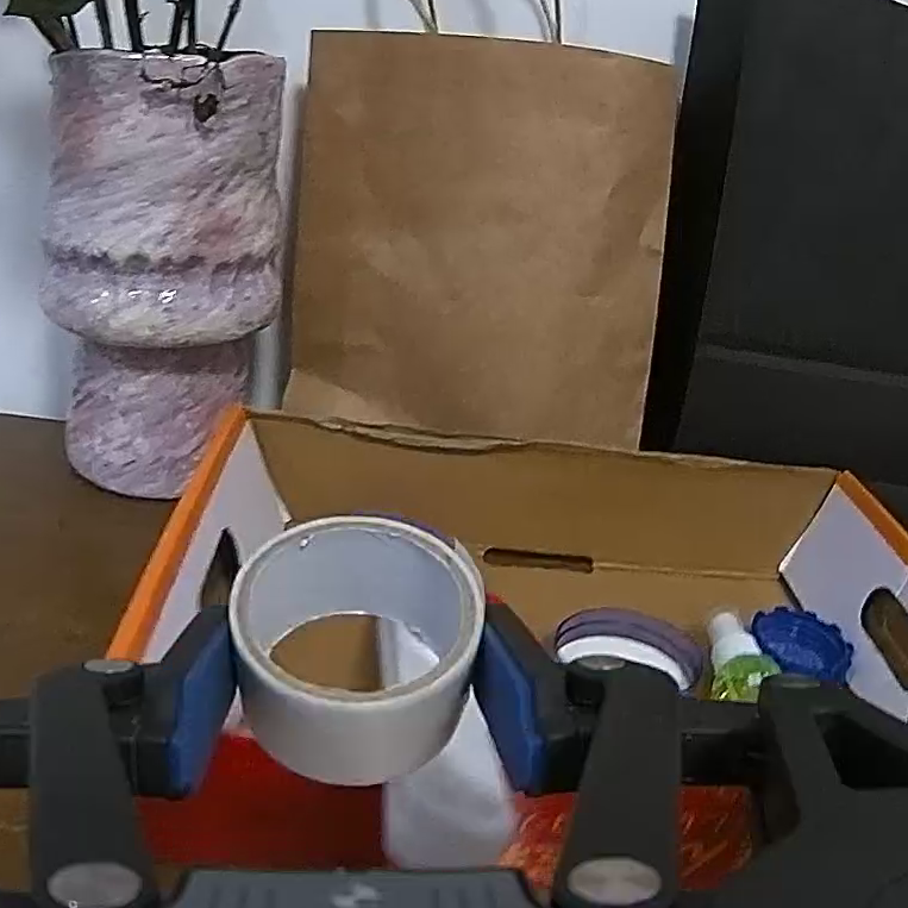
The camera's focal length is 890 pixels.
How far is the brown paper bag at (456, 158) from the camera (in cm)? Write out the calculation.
Physical size ≈ 20.3 cm
Opposite edges: (301, 143), (669, 179)
Apparent size = √((669 − 301)² + (179 − 143)²) = 370 px
Depth = focal length × physical size ÷ apparent size = 890 × 20.3 ÷ 370 = 48.8 cm
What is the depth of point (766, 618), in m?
0.38
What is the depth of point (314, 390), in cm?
51.2
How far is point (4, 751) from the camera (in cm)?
9.3
